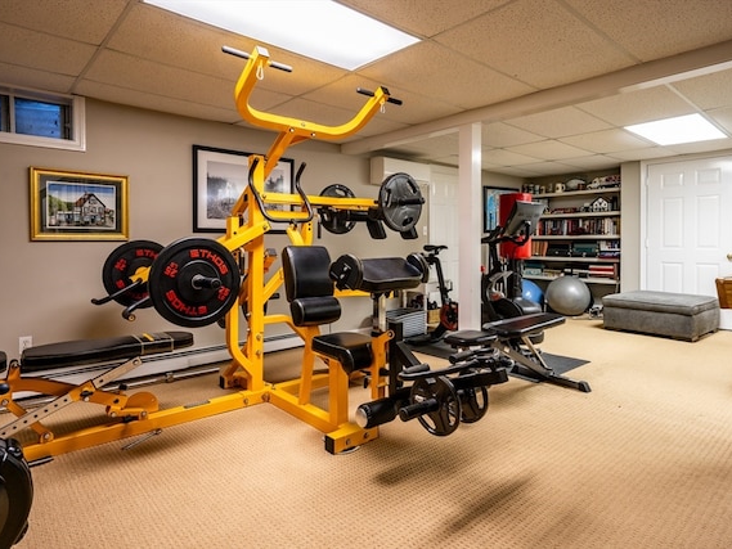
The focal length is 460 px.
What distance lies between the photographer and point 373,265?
239 cm

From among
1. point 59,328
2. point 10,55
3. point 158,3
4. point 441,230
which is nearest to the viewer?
point 158,3

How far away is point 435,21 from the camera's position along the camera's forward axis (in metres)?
2.26

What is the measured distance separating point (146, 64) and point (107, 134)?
989 millimetres

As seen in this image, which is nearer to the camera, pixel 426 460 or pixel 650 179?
pixel 426 460

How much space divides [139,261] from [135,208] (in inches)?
32.8

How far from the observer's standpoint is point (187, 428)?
267 centimetres

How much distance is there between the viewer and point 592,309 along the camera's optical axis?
6.43m

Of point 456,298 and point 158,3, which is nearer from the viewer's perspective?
point 158,3

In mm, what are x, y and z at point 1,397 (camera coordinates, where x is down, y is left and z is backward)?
(578, 1704, -2160)

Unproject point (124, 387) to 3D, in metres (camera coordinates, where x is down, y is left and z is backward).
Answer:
(0.60, 1.28, -2.44)

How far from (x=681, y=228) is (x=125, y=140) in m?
6.28

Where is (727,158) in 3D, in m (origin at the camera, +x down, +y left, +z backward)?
(-1.36, -4.23, -5.39)

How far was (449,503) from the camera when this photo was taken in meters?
1.90

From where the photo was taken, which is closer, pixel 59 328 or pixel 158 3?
pixel 158 3

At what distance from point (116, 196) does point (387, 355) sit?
252 centimetres

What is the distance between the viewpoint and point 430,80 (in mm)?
3077

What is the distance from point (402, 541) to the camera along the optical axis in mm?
1647

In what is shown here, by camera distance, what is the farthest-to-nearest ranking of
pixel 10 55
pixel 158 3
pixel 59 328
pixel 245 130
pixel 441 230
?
pixel 441 230
pixel 245 130
pixel 59 328
pixel 10 55
pixel 158 3

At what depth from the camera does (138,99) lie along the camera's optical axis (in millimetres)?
3400

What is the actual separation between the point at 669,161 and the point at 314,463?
5946mm

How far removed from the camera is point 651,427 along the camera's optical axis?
267 cm

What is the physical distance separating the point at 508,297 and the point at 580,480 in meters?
2.30
